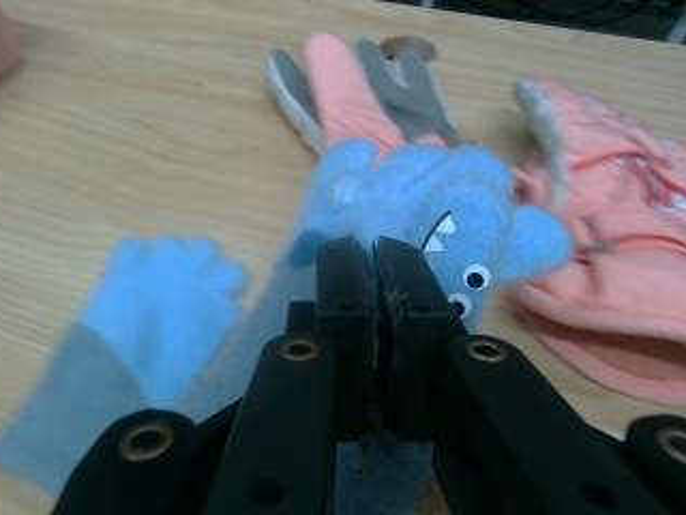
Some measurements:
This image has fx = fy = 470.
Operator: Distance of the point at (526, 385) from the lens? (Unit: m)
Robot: about 0.064 m
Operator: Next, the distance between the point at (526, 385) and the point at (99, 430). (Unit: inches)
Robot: about 6.9 in
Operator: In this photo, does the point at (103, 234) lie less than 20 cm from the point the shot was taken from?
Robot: no
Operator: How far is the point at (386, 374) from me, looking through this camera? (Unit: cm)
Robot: about 8.0 cm
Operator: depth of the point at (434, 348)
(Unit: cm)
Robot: about 7.5 cm
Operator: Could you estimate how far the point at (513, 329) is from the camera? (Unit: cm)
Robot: about 23.2 cm
